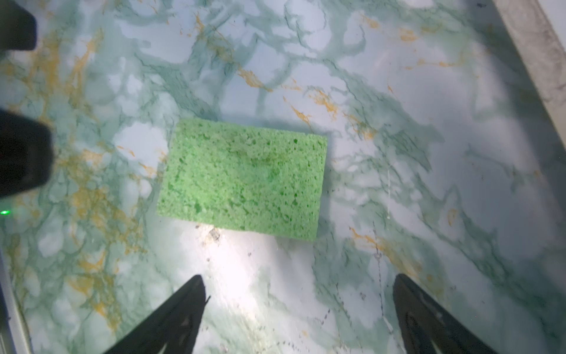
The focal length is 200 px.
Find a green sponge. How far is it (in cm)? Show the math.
Pixel: (242, 178)
Edges: (166, 167), (321, 188)
Apparent size = sqrt((321 - 166)^2 + (188 - 167)^2) = 156 px
Real size: about 11.5 cm
Depth = focal length * real size / apparent size = 200 * 11.5 / 156 = 14.7 cm
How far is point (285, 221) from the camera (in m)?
0.136
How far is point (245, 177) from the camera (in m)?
0.142
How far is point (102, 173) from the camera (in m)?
0.169
